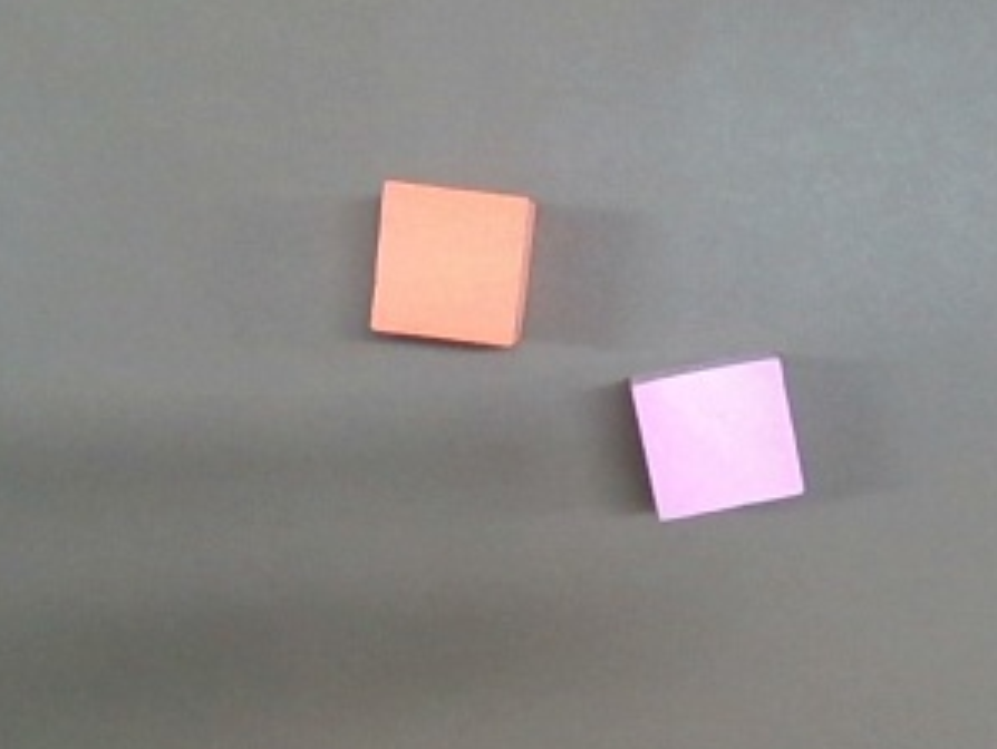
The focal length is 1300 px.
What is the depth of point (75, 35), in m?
0.578
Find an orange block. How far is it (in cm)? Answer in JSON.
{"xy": [449, 275], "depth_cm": 53.1}
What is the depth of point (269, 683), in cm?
61.0
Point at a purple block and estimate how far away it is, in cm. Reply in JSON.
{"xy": [717, 436], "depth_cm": 54.0}
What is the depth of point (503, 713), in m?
0.614
